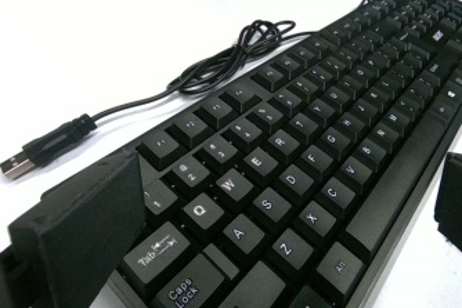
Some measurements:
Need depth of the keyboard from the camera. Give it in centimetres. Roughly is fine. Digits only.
15
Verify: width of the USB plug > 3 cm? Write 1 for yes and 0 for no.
0
